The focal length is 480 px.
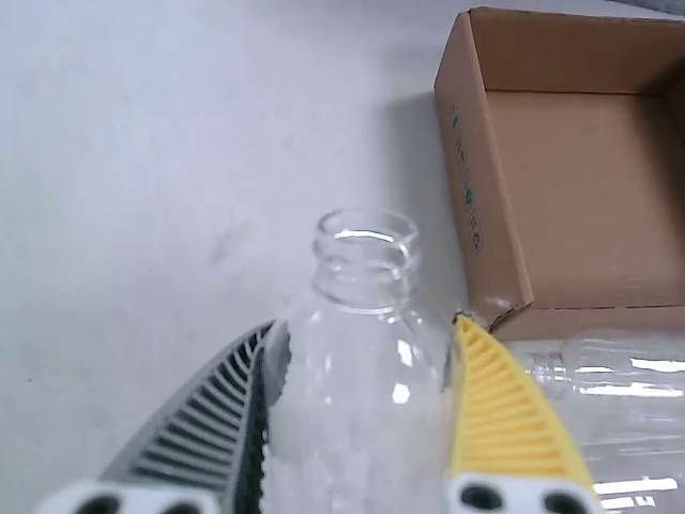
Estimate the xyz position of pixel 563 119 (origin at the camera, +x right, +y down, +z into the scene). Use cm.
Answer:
(14.0, -8.8, 30.9)

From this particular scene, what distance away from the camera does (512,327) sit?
206 mm

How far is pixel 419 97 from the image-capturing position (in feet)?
1.008

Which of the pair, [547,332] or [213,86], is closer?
[547,332]

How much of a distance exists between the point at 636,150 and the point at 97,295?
318 millimetres

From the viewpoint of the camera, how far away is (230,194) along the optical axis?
259mm

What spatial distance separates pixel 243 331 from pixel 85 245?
0.297 feet

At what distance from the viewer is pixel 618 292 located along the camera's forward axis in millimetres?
247

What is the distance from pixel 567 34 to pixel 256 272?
22.4 centimetres

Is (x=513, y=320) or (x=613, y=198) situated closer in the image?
(x=513, y=320)

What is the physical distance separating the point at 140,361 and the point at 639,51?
32.7 cm

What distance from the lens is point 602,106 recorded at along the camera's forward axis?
1.039ft

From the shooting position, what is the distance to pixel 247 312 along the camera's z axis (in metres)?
0.228

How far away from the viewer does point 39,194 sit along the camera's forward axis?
0.249 meters

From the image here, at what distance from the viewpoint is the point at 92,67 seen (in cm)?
29.5

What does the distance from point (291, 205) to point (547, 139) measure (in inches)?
6.52

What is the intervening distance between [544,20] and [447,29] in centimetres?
8.6

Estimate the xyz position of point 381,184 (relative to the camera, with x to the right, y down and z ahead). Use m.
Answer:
(0.021, -0.041, 0.271)

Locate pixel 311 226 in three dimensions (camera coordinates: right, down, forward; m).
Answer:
(-0.017, -0.017, 0.254)

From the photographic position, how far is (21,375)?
20.5 cm
